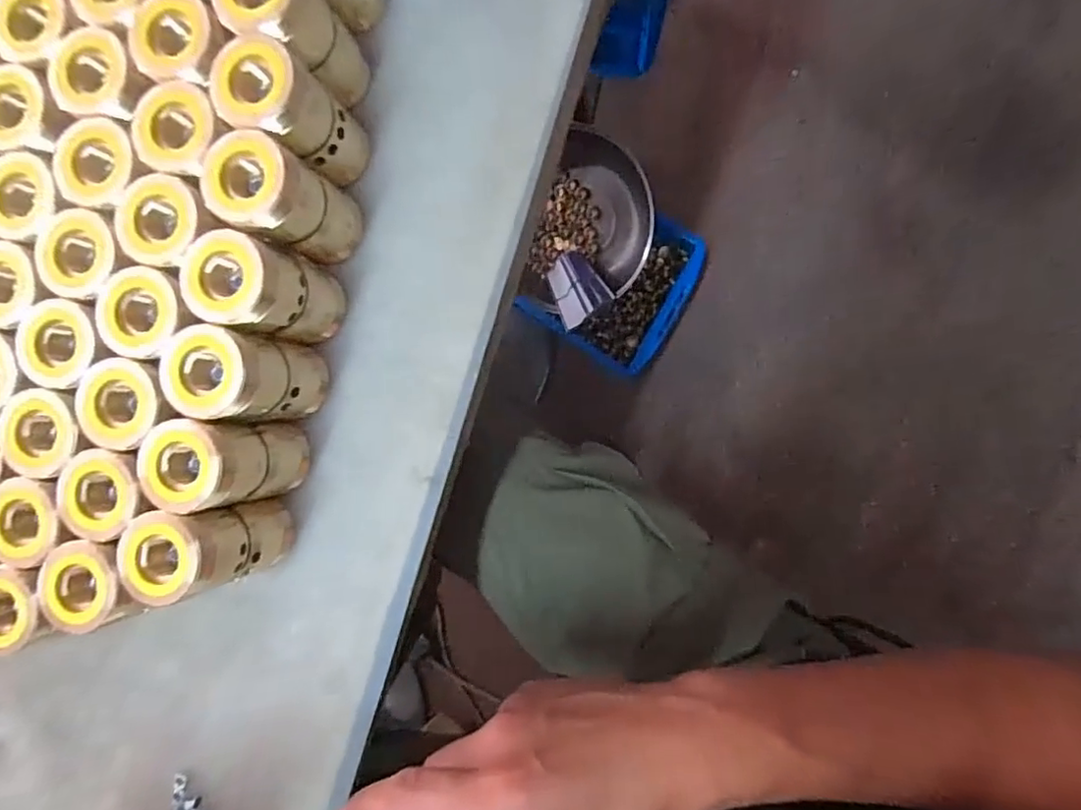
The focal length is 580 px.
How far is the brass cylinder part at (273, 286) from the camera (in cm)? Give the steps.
Endpoints: (179, 267), (347, 304)
Physical size ≈ 8.4 cm
Size in the image = √((347 − 179)² + (304 − 267)²) = 172 px
Depth = focal length × physical size / size in the image = 580 × 8.4 / 172 = 28.3 cm
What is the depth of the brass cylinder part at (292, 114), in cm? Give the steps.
Endpoints: (212, 62), (370, 150)
Physical size ≈ 8.8 cm
Size in the image = √((370 − 212)² + (150 − 62)²) = 181 px
Depth = focal length × physical size / size in the image = 580 × 8.8 / 181 = 28.2 cm
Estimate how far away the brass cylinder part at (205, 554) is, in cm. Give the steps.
Endpoints: (115, 563), (292, 545)
Physical size ≈ 8.8 cm
Size in the image = √((292 − 115)² + (563 − 545)²) = 178 px
Depth = focal length × physical size / size in the image = 580 × 8.8 / 178 = 28.7 cm
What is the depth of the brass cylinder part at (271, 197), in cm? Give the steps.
Endpoints: (203, 158), (361, 237)
Physical size ≈ 8.7 cm
Size in the image = √((361 − 203)² + (237 − 158)²) = 177 px
Depth = focal length × physical size / size in the image = 580 × 8.7 / 177 = 28.5 cm
